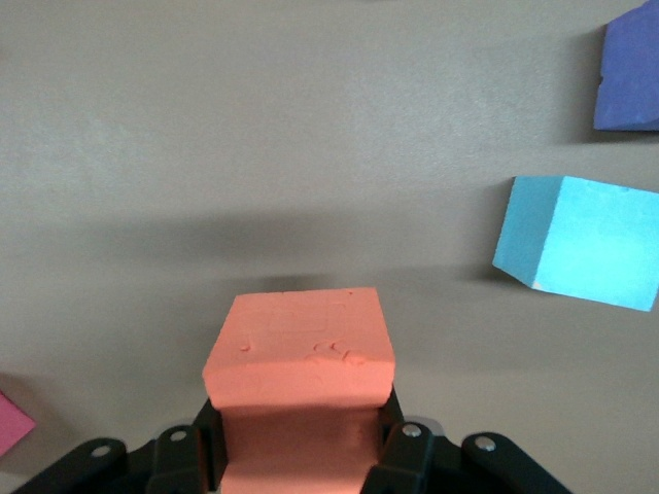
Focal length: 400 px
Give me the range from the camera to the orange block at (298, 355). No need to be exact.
roughly 13cm
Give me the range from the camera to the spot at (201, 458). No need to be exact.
roughly 10cm
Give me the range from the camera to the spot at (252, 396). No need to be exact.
roughly 13cm
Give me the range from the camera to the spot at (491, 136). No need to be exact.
roughly 24cm
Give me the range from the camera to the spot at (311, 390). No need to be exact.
roughly 13cm
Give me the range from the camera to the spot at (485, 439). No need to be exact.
roughly 11cm
